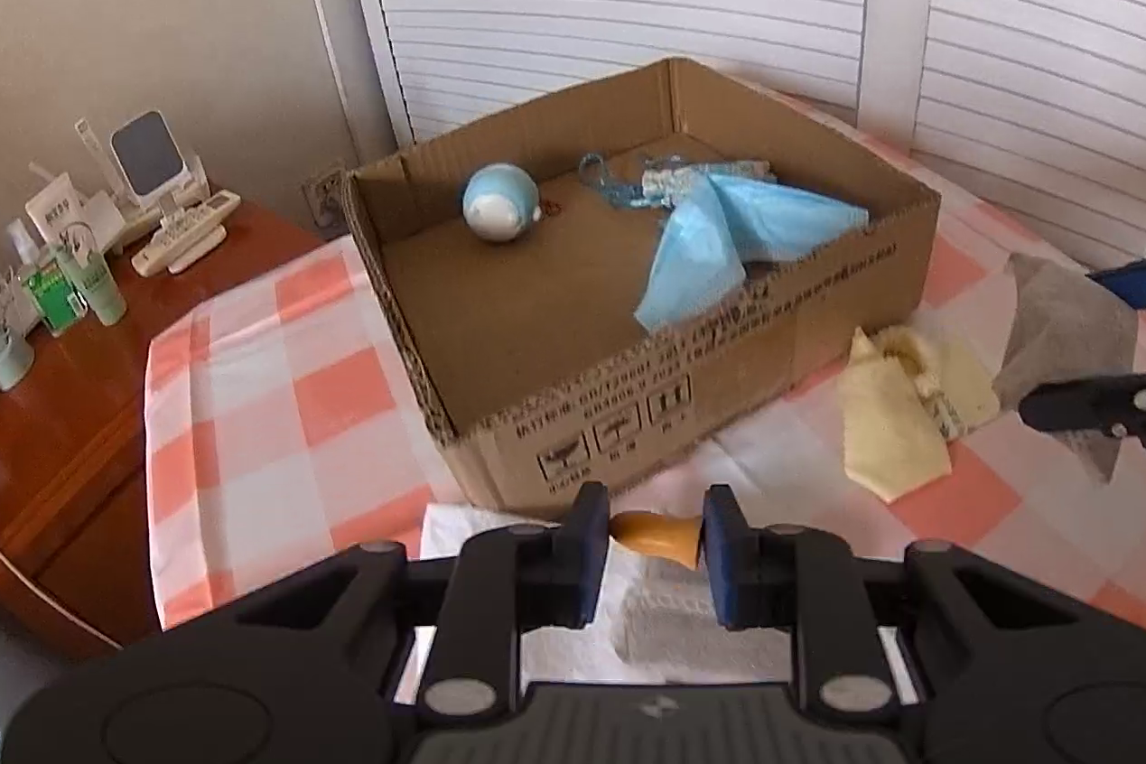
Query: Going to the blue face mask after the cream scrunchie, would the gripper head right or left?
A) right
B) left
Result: B) left
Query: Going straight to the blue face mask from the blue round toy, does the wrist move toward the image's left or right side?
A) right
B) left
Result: A) right
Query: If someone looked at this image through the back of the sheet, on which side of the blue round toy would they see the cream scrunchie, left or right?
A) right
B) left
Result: B) left
